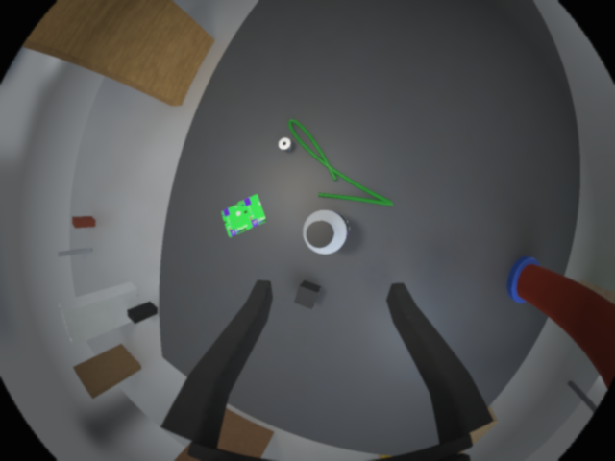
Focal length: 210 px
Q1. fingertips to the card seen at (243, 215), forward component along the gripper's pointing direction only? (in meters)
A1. Something like 0.253 m.

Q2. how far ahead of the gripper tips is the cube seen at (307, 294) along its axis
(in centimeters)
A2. It's 15.2 cm.

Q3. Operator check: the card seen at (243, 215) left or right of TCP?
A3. For the card seen at (243, 215), it's left.

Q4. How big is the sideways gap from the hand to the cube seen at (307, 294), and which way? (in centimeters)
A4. 2.0 cm to the left or so.

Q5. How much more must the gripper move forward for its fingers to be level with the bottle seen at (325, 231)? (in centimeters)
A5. Roughly 11.7 cm ahead of the tips.

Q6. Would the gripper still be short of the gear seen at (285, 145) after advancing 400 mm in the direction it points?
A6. No

